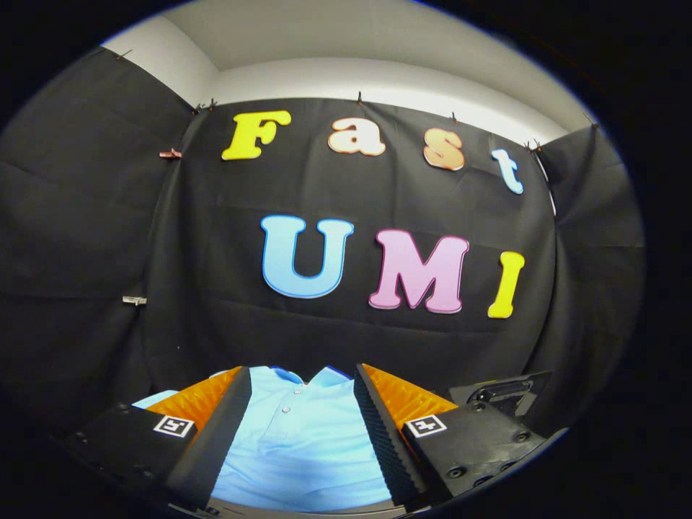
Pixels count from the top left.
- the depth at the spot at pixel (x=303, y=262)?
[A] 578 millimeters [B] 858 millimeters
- B
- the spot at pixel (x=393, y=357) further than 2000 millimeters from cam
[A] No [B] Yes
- A
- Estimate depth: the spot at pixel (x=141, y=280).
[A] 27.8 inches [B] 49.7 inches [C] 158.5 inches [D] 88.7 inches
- A
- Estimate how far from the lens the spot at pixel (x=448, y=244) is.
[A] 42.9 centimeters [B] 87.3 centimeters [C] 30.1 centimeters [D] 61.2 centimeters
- B
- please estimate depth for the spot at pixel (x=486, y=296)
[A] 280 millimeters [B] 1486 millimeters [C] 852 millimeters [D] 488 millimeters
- C
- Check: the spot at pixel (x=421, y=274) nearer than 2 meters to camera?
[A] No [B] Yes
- B
